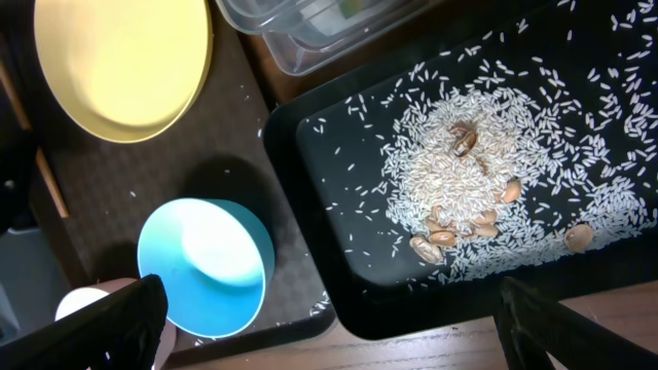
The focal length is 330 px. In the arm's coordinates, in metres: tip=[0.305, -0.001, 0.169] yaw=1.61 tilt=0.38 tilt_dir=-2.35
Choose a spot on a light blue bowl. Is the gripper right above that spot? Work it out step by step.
Light blue bowl: pixel (213, 306)
Going straight down, the gripper lands at: (386, 195)
Gap right in the picture ~ -0.151 m
Gap up in the picture ~ -0.110 m
Picture right, in the arm's axes = (cos(yaw), sin(yaw)) = (cos(1.61), sin(1.61)) = (-0.039, 0.999)
Picture up, in the arm's axes = (-sin(yaw), cos(yaw)) = (-0.999, -0.039)
Move = gap right * picture right + gap up * picture up = -0.151 * (-0.039, 0.999) + (-0.110) * (-0.999, -0.039) = (0.116, -0.147) m
New position = tip + move = (0.305, -0.001) + (0.116, -0.147) = (0.421, -0.148) m
Distance to move = sqrt(0.116**2 + (-0.147)**2) = 0.187 m
Lined up (within 0.02 m)? 0.187 >= 0.02, so no
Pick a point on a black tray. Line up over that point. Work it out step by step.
Black tray: pixel (382, 311)
Going straight down, the gripper lands at: (386, 195)
Gap right in the picture ~ 0.001 m
Gap up in the picture ~ -0.098 m
Picture right, in the arm's axes = (cos(yaw), sin(yaw)) = (cos(1.61), sin(1.61)) = (-0.039, 0.999)
Picture up, in the arm's axes = (-sin(yaw), cos(yaw)) = (-0.999, -0.039)
Move = gap right * picture right + gap up * picture up = 0.001 * (-0.039, 0.999) + (-0.098) * (-0.999, -0.039) = (0.098, 0.005) m
New position = tip + move = (0.305, -0.001) + (0.098, 0.005) = (0.403, 0.004) m
Distance to move = sqrt(0.098**2 + 0.005**2) = 0.098 m
Lined up before the move (within 0.02 m)? 0.098 >= 0.02, so no
